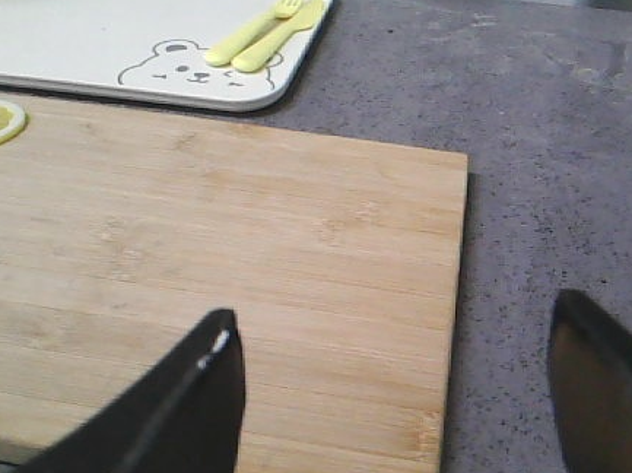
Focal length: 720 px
what's the forward distance to the wooden cutting board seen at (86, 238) from the fingertips along the gripper's pointing direction
Measure in metres.

0.221 m

Is the wooden cutting board rightward of where the gripper currently is? True or false?

false

